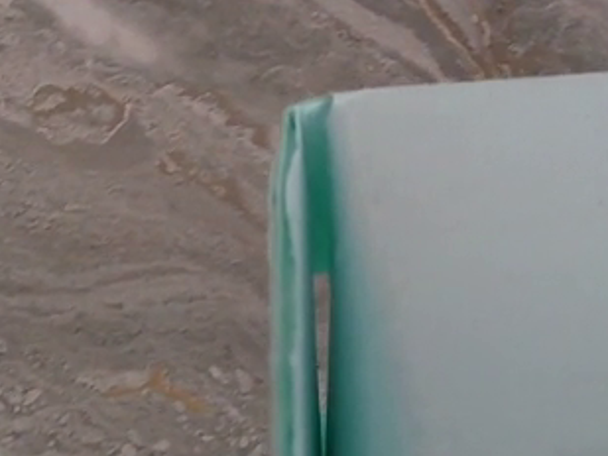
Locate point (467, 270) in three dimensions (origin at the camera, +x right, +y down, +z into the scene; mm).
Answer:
(16, 4, 74)

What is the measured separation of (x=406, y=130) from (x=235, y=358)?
9.9 cm

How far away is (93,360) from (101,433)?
0.051ft

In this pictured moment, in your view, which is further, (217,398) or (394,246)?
(217,398)

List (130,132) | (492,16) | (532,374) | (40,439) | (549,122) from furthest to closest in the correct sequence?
1. (492,16)
2. (130,132)
3. (40,439)
4. (549,122)
5. (532,374)

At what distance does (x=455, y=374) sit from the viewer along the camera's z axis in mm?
67

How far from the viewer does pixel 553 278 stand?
0.073m

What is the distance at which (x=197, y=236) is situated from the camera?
0.600 ft

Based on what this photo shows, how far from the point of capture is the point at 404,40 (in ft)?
0.743

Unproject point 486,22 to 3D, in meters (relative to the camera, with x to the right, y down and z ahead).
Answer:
(0.056, -0.063, 0.240)

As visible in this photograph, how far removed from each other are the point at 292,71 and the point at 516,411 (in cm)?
15.8

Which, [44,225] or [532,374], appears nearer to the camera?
[532,374]

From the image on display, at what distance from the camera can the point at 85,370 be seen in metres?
0.163

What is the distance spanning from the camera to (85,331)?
0.167 metres

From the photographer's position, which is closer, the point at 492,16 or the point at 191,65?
the point at 191,65

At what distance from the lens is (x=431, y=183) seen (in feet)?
0.266

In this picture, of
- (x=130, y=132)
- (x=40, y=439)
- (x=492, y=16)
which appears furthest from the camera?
(x=492, y=16)

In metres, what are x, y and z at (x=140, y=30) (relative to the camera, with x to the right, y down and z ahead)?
(-0.041, -0.050, 0.201)

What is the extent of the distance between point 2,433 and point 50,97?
7.9cm

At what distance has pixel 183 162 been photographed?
0.189 metres

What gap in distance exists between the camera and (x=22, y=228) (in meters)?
0.171

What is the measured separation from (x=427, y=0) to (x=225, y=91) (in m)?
0.075
